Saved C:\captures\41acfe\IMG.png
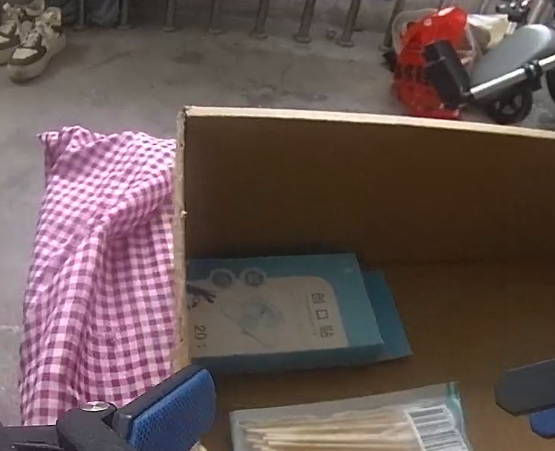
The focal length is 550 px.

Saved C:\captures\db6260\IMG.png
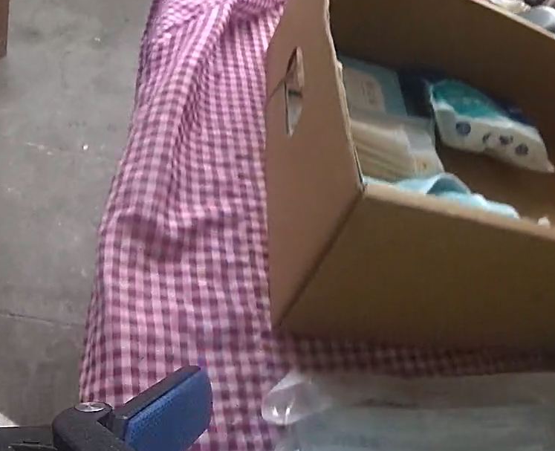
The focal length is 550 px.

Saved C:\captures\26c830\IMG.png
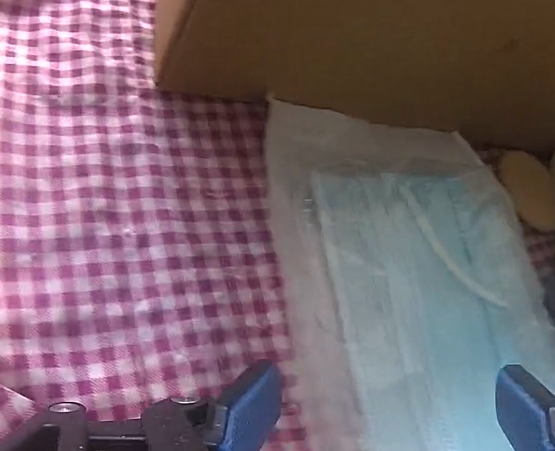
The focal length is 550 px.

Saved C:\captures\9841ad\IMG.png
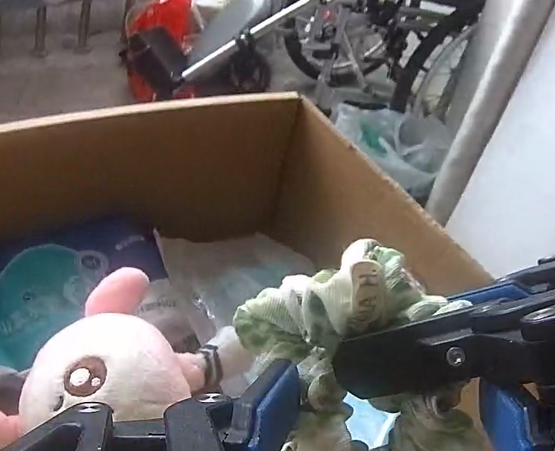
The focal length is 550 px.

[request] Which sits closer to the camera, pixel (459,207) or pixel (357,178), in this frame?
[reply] Pixel (357,178).
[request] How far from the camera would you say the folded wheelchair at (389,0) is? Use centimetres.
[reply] Approximately 111.4 centimeters.
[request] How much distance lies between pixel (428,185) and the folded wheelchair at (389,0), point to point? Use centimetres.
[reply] Approximately 43.9 centimeters.
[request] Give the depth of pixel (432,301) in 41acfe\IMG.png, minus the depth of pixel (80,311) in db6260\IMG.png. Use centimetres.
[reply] -42.1 centimeters.
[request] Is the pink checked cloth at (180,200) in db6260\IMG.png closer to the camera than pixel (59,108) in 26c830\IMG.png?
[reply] No.
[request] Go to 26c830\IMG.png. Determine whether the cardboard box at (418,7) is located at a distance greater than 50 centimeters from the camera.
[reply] No.
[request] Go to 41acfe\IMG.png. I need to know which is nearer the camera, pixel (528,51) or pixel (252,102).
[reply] Pixel (528,51).
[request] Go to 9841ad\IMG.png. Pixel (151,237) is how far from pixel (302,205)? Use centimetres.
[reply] Approximately 11.3 centimeters.
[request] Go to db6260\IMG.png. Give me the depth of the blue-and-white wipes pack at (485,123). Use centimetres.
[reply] Approximately 41.9 centimeters.
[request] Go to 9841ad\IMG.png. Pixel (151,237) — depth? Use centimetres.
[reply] Approximately 34.1 centimeters.
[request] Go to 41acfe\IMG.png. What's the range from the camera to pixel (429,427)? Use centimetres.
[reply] Approximately 26.0 centimeters.
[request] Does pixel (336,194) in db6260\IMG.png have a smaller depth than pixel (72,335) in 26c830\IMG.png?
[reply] No.
